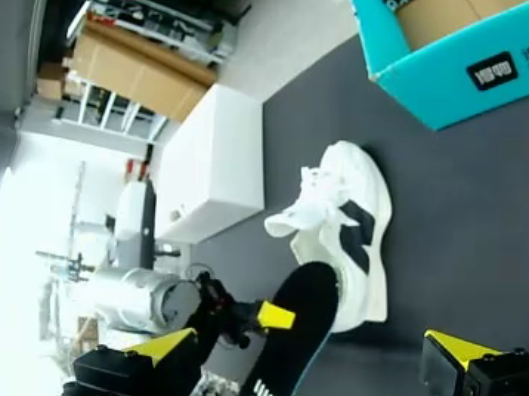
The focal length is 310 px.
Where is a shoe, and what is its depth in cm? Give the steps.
Position in the image: (342, 213)
Opposite edges: (303, 169), (386, 296)
Apparent size = √((386 − 303)² + (296 − 169)²) = 152 px
True size ≈ 22.6 cm
Depth = focal length × true size ÷ apparent size = 310 × 22.6 ÷ 152 = 46.1 cm
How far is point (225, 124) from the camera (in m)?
0.67
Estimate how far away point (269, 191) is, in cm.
68.7
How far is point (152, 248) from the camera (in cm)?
162.7
